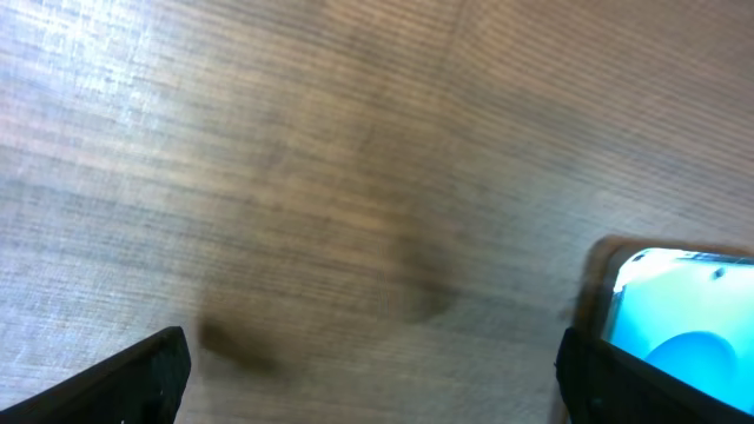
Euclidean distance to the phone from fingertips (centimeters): 10
